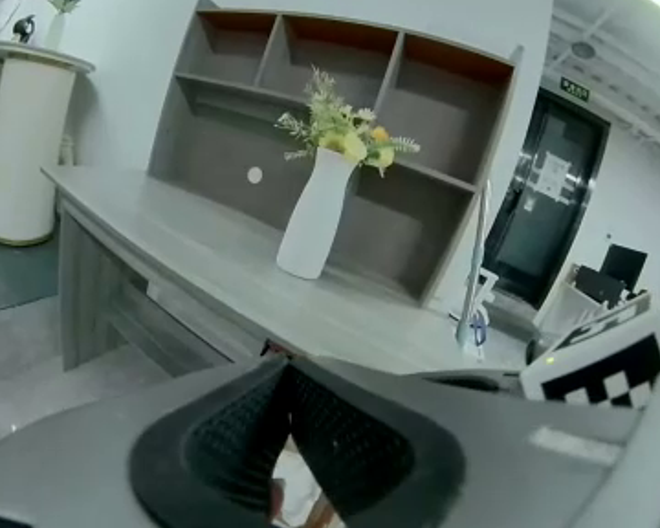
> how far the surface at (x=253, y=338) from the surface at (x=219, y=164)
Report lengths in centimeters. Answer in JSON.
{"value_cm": 61.3}
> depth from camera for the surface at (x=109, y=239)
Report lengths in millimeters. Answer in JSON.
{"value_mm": 435}
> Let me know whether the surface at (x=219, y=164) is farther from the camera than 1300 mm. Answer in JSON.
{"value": false}
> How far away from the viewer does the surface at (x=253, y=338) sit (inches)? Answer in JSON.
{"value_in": 15.5}
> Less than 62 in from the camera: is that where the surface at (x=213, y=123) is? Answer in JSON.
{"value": true}
